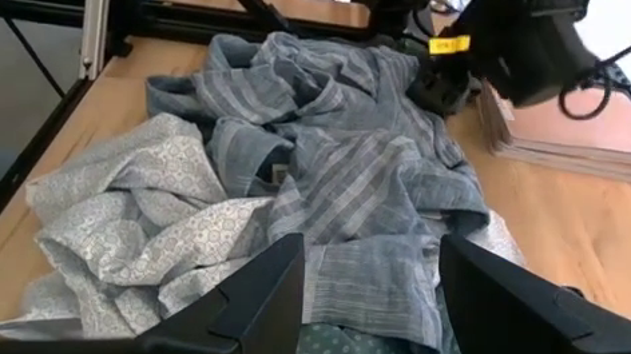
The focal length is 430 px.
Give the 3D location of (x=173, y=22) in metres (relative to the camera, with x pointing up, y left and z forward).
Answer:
(0.221, 0.202, 0.628)

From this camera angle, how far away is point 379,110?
14.05 inches

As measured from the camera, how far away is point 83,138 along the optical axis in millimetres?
480

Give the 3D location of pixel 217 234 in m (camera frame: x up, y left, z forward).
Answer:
(-0.034, 0.059, 0.263)

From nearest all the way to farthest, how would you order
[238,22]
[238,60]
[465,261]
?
1. [465,261]
2. [238,60]
3. [238,22]

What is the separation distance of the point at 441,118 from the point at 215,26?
0.370 meters

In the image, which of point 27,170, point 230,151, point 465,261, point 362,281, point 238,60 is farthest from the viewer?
point 27,170

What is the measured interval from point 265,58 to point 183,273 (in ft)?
0.608

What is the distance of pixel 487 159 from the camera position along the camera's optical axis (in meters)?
0.517

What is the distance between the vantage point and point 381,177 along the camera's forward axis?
303 millimetres

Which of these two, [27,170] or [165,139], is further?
[27,170]

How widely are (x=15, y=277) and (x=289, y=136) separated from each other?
258mm

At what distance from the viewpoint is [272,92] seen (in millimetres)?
353

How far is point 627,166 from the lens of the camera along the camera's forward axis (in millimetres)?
509

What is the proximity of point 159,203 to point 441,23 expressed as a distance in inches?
23.17

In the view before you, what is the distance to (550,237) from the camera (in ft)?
1.455

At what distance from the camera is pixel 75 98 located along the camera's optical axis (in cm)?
52.4

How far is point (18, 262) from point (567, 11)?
51.5 cm

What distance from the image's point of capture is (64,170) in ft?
1.151

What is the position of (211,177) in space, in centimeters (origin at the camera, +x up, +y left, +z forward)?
(0.0, 7.0, 29.8)

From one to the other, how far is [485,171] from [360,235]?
0.950 ft

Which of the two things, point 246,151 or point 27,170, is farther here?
point 27,170

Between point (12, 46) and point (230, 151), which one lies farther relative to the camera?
point (12, 46)
